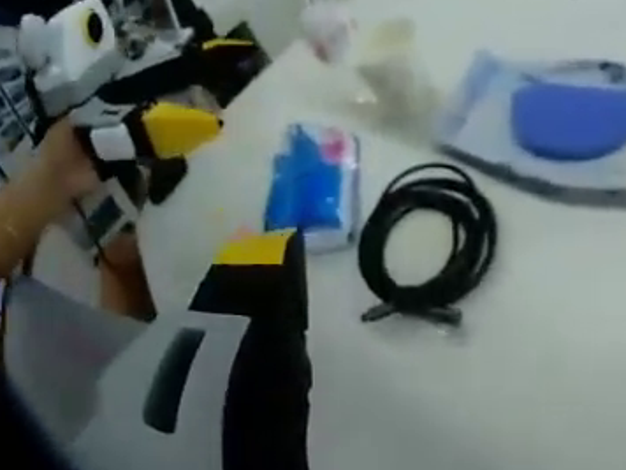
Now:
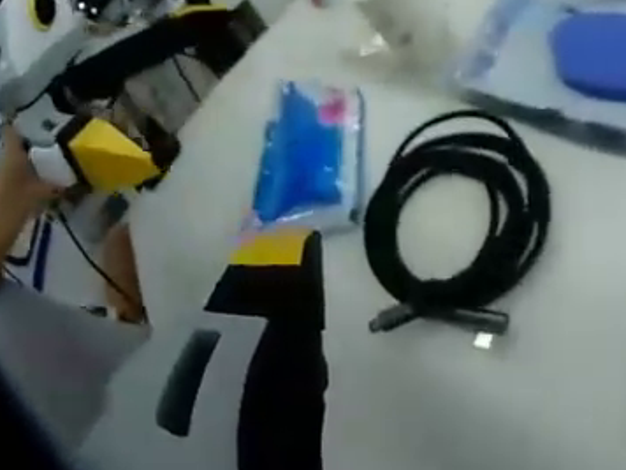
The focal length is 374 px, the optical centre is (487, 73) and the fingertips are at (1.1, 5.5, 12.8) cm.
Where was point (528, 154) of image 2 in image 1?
[484, 196]
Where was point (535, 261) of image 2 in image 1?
[486, 273]
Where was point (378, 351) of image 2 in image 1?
[364, 343]
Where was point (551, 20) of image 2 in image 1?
[513, 87]
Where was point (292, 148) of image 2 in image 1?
[300, 181]
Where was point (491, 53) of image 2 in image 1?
[463, 115]
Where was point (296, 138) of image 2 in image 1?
[303, 172]
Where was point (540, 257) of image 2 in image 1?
[490, 272]
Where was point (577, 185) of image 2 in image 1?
[520, 222]
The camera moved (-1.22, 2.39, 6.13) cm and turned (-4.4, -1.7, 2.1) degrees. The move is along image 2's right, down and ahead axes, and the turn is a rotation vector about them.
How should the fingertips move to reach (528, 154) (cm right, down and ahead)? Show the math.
Match in image 1: (484, 196)
Lens distortion: small
Without the rotation = (484, 196) rotated by (4.4, 1.7, -2.1) degrees = (499, 165)
Disparity in x = 499 - 528 = -29 px
Pixels from centre = 499 - 487 = 12 px
Depth = (focal length * move right - pixels from centre * move ahead) / disparity = (374 * (-1.22) - 12 * 6.13) / (-29) = (-456.28 - 73.56) / (-29) = -529.84 / (-29) = 18.3 cm
Right of the camera = (x - centre x) * depth / focal length = (528 - 487) * 18.3 / 374 = 2.0 cm
Down from the camera = (y - centre y) * depth / focal length = (154 - 73) * 18.3 / 374 = 4.0 cm
From the fingertips = (right, down, depth) - fingertips = (2.0, 4.0, 18.3) - (1.1, 5.5, 12.8) = (0.9, -1.5, 5.5) cm
Would closing now pinch that exact spot? no
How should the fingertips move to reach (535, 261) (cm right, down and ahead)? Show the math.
Match in image 1: (486, 273)
Lens distortion: too large to triangulate
Depth by eye ≈ 15.2 cm
Right of the camera ≈ 2.1 cm
Down from the camera ≈ 8.4 cm
From the fingertips = (right, down, depth) - fingertips = (2.1, 8.4, 15.2) - (1.1, 5.5, 12.8) = (1.0, 2.9, 2.4) cm
Would closing now pinch that exact spot? no
